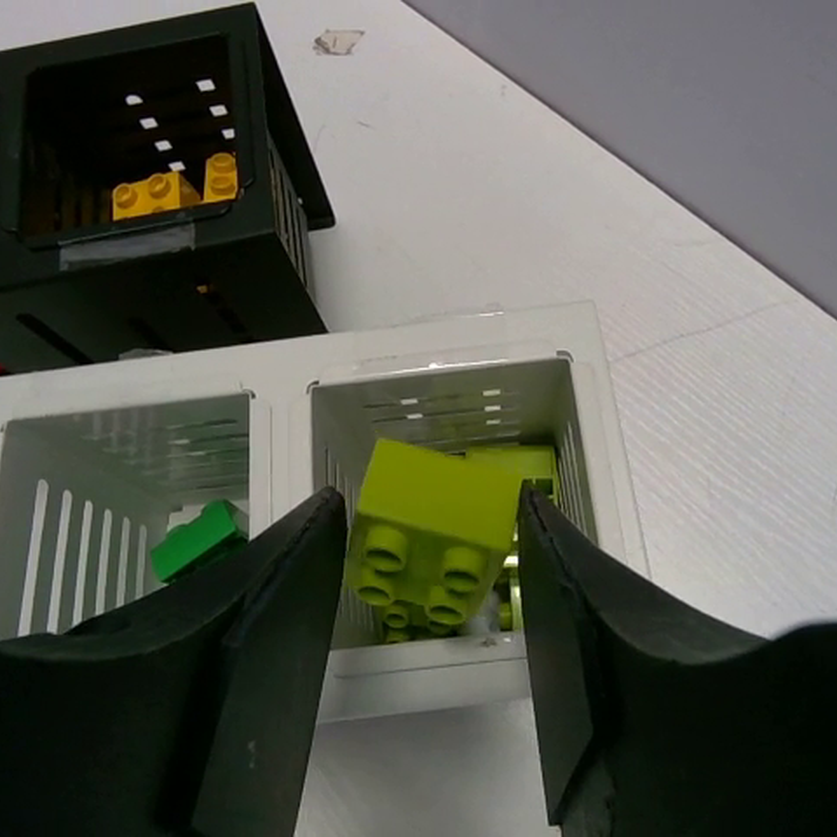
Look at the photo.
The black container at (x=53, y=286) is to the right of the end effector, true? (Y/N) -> N.
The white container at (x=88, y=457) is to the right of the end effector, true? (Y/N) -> N.
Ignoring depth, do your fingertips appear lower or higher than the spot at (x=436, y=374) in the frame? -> Lower.
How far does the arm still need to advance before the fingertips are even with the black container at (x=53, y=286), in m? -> 0.092m.
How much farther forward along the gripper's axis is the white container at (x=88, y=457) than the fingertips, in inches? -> 2.1in.
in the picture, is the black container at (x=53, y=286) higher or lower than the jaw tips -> Higher.
